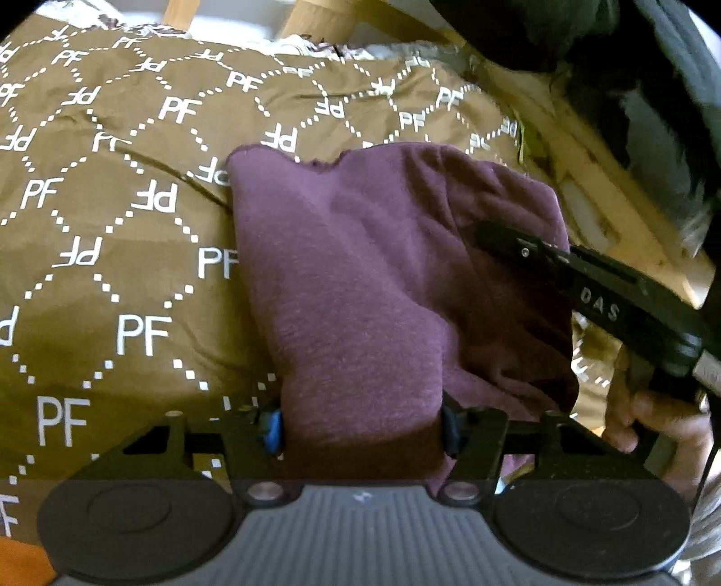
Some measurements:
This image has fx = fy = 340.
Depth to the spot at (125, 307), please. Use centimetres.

15.9 centimetres.

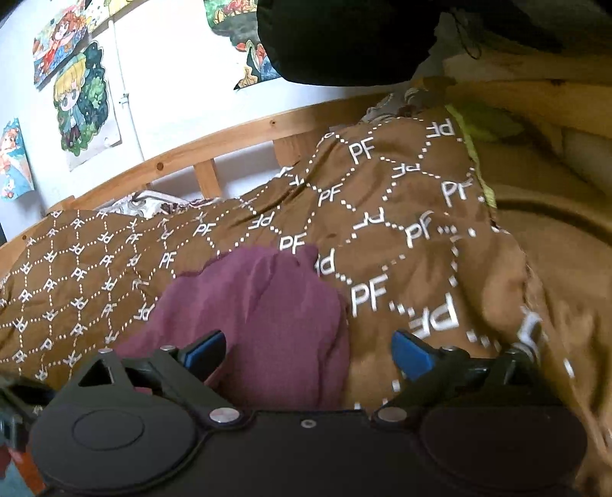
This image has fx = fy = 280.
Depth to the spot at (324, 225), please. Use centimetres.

32.0 centimetres.

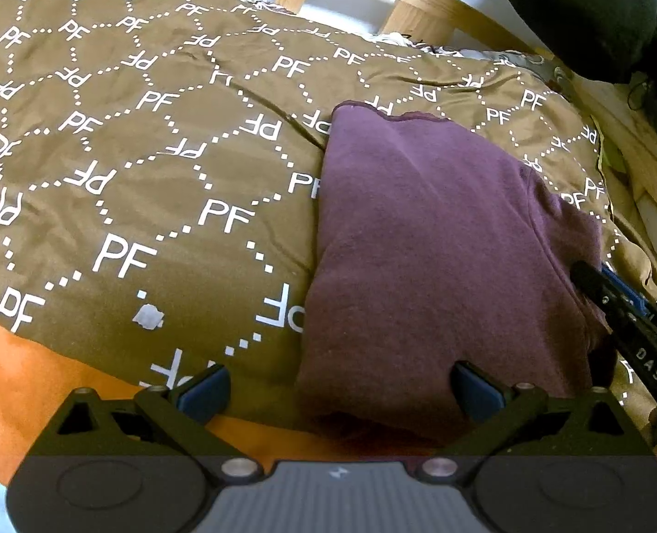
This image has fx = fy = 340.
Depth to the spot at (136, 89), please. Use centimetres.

24.8 centimetres.

